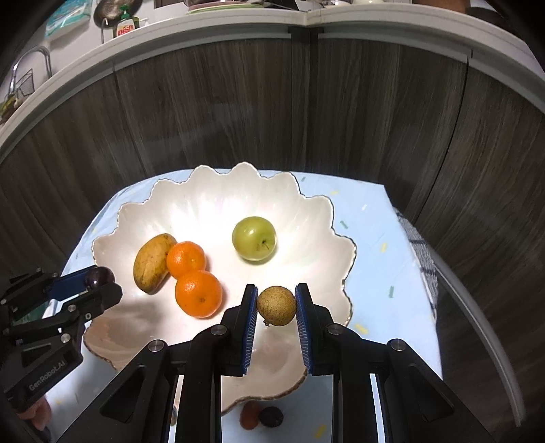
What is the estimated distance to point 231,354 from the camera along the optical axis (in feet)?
0.214

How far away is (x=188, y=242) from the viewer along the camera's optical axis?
0.694ft

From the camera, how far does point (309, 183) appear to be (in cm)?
34.6

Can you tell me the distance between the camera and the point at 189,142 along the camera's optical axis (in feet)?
1.401

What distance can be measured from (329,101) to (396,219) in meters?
0.319

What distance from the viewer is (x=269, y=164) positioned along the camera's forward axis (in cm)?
57.6

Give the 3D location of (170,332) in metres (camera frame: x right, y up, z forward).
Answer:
(-0.110, -0.103, 0.183)

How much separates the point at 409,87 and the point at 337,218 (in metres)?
0.248

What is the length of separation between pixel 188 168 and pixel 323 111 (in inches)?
14.16

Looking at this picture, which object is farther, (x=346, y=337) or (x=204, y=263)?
(x=204, y=263)

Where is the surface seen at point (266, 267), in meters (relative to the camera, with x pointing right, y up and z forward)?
(-0.011, -0.037, 0.236)

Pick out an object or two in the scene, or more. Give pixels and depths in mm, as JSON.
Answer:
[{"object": "white scalloped bowl", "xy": [204, 211], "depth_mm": 277}, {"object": "green apple", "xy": [254, 238], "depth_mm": 213}, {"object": "checked towel", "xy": [422, 259], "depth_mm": 236}, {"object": "brown speckled fruit", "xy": [276, 305], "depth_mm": 102}, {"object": "cloth", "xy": [375, 245], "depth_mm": 252}, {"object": "mango", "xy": [152, 262], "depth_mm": 205}]

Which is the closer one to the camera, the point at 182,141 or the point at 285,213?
the point at 285,213

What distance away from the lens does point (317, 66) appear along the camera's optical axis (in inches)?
14.63

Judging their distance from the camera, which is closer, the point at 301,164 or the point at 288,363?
the point at 288,363

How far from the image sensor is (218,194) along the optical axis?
0.276 m

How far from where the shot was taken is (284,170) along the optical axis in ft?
2.006
